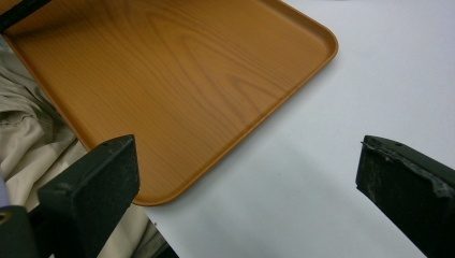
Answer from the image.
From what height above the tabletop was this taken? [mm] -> 185
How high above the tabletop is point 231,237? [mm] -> 0
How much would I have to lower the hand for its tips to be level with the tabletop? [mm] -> 83
